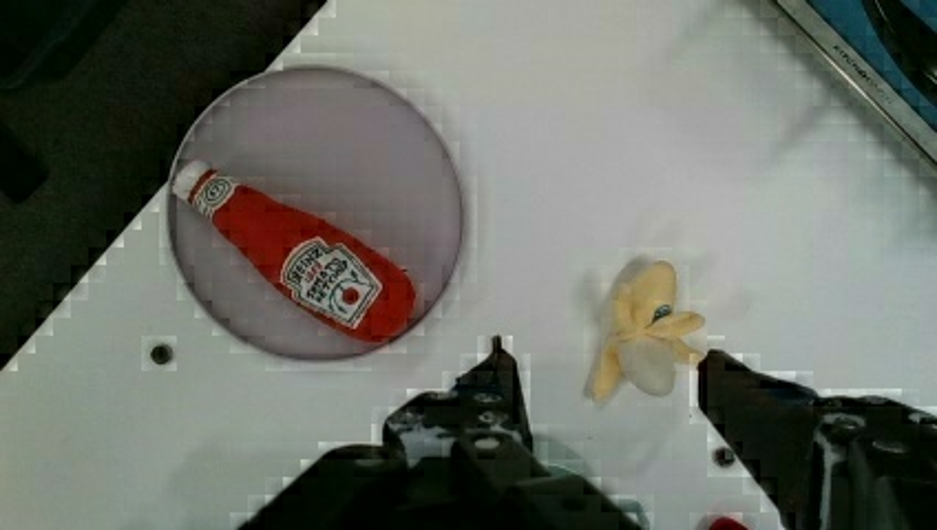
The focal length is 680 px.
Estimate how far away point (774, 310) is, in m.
0.594
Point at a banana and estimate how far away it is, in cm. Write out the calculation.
Location: (641, 332)
Opposite edges: (642, 387), (672, 270)
Size in pixels = sqrt((672 - 642)**2 + (387 - 270)**2) = 121 px
Real size ~ 10.4 cm
Distance = focal length * real size / size in pixels = 680 * 10.4 / 121 = 58.4 cm
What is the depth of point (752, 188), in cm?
59.1
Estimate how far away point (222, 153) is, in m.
0.564
